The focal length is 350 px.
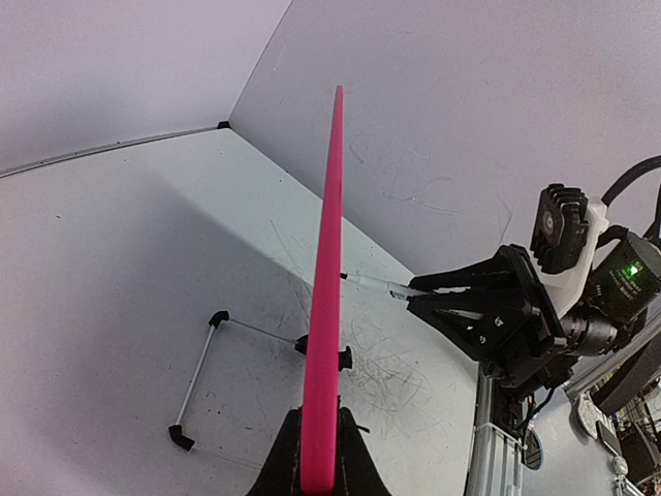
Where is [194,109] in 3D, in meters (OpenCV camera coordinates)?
(-0.257, -0.268, 0.648)

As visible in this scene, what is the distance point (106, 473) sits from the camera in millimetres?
199

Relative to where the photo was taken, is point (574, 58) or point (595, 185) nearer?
point (574, 58)

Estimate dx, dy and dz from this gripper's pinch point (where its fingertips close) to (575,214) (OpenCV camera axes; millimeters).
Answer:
(150, -68, 77)

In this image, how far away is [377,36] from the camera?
59.5cm

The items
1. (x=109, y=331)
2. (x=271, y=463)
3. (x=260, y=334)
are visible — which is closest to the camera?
(x=271, y=463)

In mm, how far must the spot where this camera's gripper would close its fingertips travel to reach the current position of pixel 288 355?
312

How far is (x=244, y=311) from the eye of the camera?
15.98 inches

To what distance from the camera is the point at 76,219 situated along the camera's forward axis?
35.7 cm

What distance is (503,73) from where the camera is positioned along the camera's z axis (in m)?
0.53

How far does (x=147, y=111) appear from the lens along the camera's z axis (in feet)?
1.77

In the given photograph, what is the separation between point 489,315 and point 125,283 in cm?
35.1

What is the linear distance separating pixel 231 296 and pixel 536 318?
0.33m

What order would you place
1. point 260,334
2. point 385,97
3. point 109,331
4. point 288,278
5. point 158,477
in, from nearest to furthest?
point 158,477, point 109,331, point 260,334, point 288,278, point 385,97

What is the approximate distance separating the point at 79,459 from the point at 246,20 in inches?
27.70

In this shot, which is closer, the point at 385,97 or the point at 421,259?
the point at 385,97

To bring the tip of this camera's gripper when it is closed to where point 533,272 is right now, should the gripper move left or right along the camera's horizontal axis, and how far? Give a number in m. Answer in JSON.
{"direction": "right", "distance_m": 0.166}

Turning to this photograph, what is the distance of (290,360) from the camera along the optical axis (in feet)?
1.28

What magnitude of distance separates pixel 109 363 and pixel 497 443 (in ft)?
1.71

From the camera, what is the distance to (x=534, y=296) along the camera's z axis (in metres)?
0.22

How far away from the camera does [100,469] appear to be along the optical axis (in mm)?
198

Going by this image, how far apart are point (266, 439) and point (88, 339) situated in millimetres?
196

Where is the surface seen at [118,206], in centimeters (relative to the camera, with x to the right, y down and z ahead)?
(-27.0, -4.7, 41.3)

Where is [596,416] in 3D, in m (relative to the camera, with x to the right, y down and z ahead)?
(0.704, 0.449, 0.631)

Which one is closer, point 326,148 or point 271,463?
point 271,463

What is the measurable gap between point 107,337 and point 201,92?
520 mm

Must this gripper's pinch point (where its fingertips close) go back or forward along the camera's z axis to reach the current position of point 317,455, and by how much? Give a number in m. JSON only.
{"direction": "back", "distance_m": 0.031}
